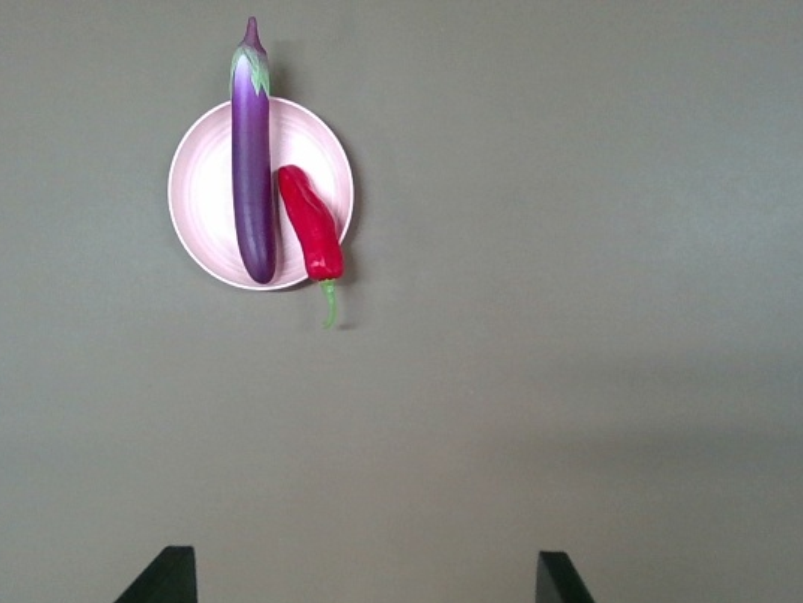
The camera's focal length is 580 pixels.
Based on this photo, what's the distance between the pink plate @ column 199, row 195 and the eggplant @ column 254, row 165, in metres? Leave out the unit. 0.094
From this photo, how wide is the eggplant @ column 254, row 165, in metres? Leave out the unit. 0.036
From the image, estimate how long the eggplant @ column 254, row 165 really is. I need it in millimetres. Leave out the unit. 237
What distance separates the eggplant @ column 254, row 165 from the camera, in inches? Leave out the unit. 22.6
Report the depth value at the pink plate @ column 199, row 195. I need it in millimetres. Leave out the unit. 629
